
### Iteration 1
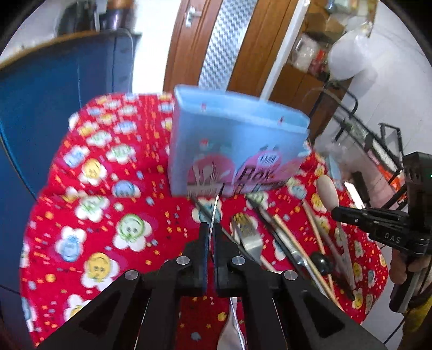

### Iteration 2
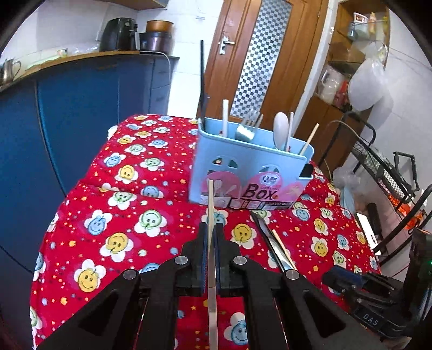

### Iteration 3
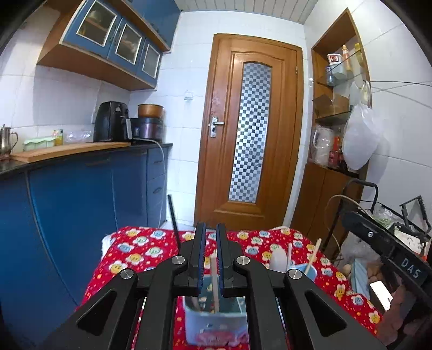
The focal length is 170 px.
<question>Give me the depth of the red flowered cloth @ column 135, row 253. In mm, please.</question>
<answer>About 335 mm</answer>
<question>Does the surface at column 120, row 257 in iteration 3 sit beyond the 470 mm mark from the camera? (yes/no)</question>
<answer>No</answer>
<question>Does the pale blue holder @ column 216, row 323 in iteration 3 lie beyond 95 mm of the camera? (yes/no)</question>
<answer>Yes</answer>
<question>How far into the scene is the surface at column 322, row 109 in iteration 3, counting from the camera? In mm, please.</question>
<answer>About 968 mm</answer>
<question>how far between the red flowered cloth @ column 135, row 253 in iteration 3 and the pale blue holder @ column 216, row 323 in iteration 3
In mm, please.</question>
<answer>About 273 mm</answer>
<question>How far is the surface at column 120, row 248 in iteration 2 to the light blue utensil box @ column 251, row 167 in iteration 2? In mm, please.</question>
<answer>About 184 mm</answer>
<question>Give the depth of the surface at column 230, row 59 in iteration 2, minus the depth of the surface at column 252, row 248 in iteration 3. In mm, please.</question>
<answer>670 mm</answer>
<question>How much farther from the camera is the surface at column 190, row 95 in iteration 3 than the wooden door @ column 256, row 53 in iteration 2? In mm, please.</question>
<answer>297 mm</answer>
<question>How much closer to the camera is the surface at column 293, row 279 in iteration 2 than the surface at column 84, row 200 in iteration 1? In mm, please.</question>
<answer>86 mm</answer>
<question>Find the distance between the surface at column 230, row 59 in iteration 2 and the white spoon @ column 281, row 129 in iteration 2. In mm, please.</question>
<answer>About 1271 mm</answer>
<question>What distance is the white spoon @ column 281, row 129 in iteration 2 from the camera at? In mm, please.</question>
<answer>About 229 mm</answer>
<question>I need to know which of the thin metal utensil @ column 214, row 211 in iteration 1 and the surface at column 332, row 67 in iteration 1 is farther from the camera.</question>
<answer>The surface at column 332, row 67 in iteration 1</answer>
